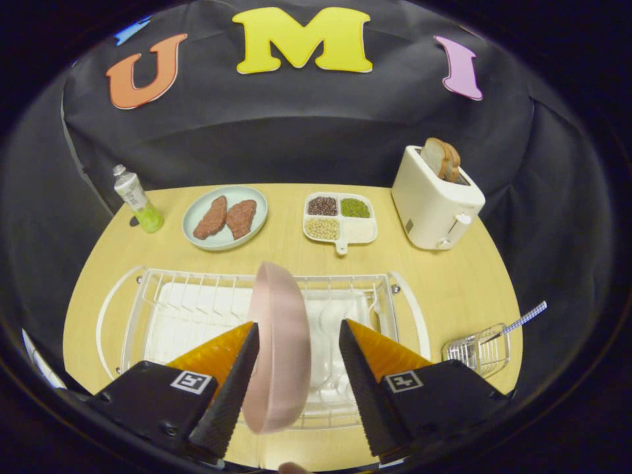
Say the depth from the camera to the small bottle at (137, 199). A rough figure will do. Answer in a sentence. Relative to the camera, the small bottle at (137, 199) sits at a depth of 34 centimetres.
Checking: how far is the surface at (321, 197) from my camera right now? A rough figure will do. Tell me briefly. The surface at (321, 197) is at a depth of 53 centimetres.
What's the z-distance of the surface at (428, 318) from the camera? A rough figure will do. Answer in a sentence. The distance between the lens and the surface at (428, 318) is 32 centimetres.
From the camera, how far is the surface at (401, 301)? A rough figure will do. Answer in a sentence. The surface at (401, 301) appears at a camera distance of 35 centimetres.
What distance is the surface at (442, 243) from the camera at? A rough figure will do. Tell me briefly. The camera depth at the surface at (442, 243) is 39 centimetres.
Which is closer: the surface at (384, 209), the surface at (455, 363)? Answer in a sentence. Weighing the surface at (384, 209) against the surface at (455, 363) for camera distance, the nearer is the surface at (455, 363).
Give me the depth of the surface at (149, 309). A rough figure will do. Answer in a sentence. In camera coordinates, the surface at (149, 309) has a depth of 29 centimetres.
